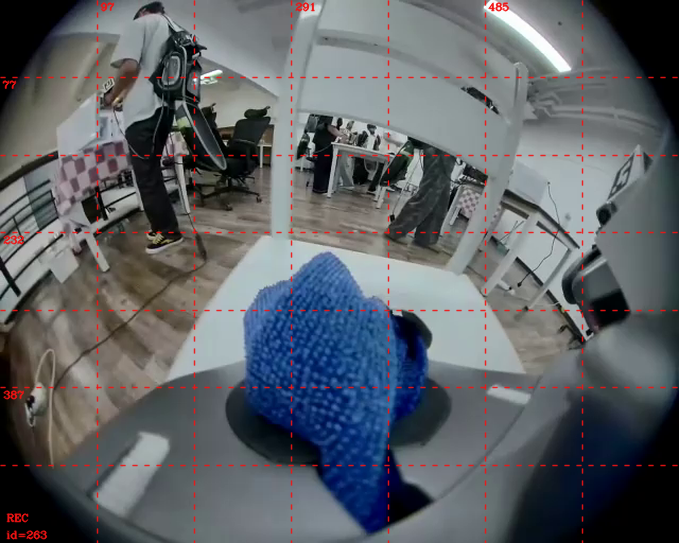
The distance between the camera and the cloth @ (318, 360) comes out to 6.0 cm.
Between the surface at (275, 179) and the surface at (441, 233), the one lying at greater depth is the surface at (441, 233).
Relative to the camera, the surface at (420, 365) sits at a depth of 6.7 cm.
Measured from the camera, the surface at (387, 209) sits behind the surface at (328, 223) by 89.3 cm.
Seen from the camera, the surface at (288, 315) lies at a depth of 6.4 cm.
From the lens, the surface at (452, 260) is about 27.4 cm away.
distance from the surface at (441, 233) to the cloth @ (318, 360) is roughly 235.8 cm
